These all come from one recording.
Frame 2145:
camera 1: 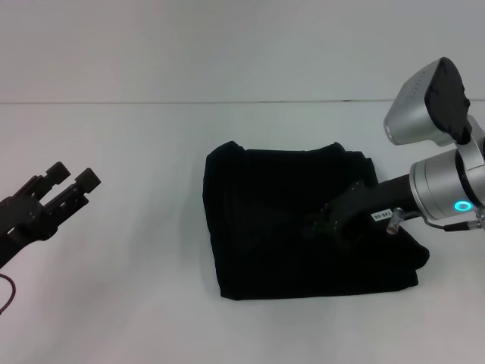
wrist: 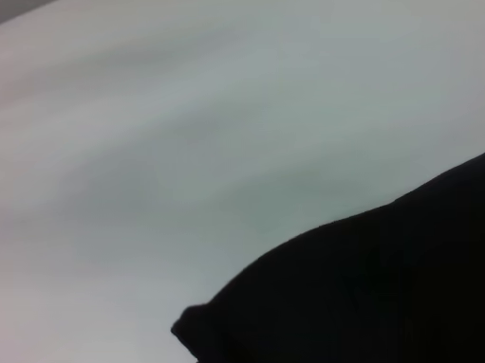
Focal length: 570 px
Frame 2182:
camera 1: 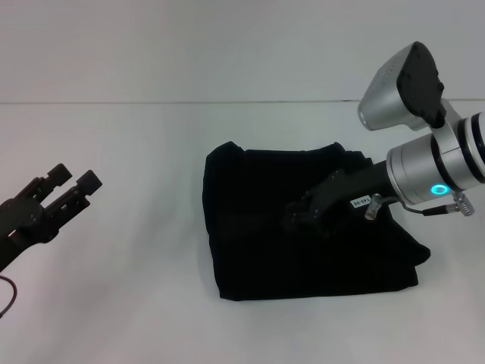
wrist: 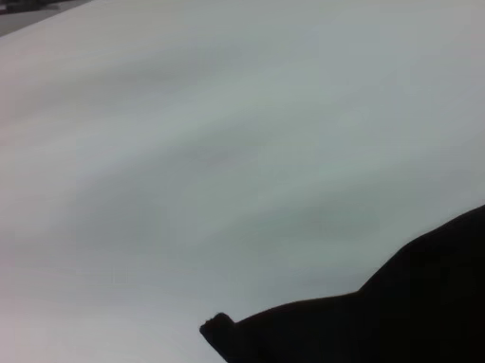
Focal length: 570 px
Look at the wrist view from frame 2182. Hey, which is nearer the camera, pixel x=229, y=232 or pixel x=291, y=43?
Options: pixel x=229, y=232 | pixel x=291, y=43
pixel x=229, y=232
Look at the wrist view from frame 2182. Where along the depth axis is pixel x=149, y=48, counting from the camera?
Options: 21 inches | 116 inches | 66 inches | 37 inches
21 inches
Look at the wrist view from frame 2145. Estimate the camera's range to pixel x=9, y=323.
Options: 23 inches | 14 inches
14 inches
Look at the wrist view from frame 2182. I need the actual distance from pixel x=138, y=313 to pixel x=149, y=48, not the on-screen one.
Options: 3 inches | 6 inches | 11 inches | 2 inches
11 inches
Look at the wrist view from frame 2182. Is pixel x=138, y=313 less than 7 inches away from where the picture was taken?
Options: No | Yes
No
